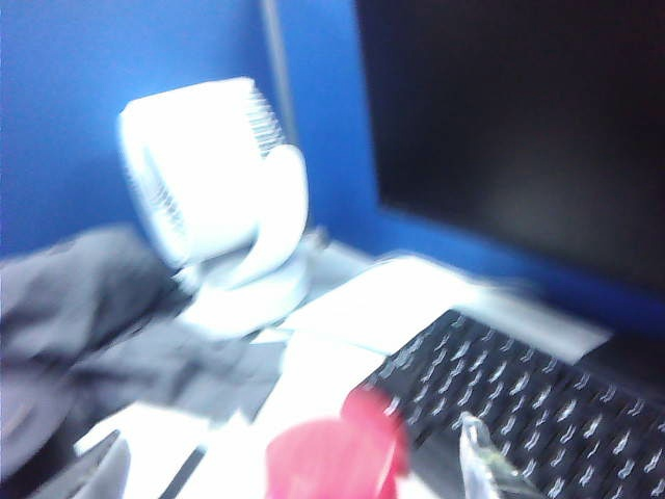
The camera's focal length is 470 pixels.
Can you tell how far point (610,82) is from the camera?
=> 0.25 m.
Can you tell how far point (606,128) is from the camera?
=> 0.26 m.
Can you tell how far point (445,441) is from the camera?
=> 0.34 m.
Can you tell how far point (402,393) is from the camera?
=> 0.39 m.
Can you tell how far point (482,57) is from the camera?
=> 0.30 m.
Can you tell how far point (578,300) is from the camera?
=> 0.48 m.
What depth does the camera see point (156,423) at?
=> 0.43 m.
